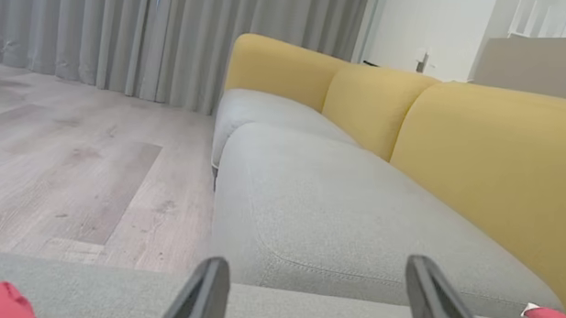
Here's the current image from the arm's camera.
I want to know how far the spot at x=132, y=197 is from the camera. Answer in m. Approximately 1.556 meters
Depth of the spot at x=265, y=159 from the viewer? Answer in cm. Approximately 106.1 centimeters
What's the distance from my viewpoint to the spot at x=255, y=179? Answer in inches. Approximately 36.3 inches
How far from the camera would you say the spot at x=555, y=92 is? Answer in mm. Approximately 1388 millimeters
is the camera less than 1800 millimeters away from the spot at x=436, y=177 Yes
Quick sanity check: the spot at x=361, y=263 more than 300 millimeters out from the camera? Yes
